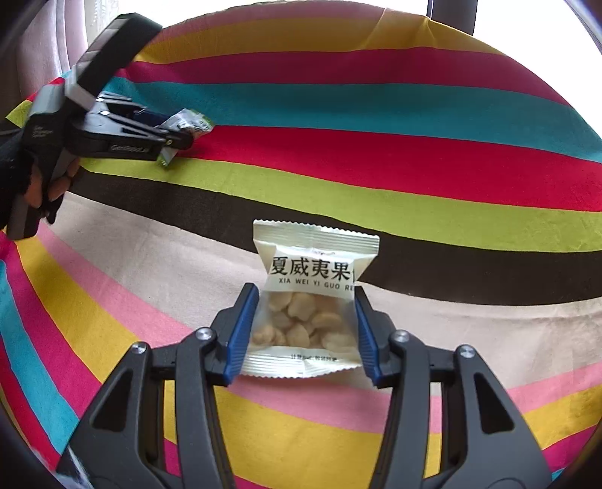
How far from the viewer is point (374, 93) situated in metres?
0.19

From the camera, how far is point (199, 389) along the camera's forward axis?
1.95 inches

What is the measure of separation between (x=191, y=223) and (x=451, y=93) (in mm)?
258

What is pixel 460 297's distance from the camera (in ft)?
0.39

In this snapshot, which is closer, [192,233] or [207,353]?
[207,353]

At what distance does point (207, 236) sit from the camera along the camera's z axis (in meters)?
0.15

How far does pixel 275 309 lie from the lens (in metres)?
0.10

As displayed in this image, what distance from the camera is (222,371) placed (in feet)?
0.20

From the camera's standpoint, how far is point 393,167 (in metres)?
0.19

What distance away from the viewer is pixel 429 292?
0.409 ft

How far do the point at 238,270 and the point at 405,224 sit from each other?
120mm

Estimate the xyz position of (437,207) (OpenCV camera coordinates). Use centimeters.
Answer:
(10.8, -2.3, 16.0)

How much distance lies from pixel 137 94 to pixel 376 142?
0.35 meters

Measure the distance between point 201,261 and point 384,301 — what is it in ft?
0.38

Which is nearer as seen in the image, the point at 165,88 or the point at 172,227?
the point at 172,227

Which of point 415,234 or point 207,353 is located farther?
point 415,234

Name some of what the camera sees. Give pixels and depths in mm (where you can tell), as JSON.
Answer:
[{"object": "grey curtain", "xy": [38, 49]}, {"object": "multicoloured striped cloth", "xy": [414, 180], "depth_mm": 177}]

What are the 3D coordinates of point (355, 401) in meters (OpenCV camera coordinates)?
(0.034, 0.106, 0.117)
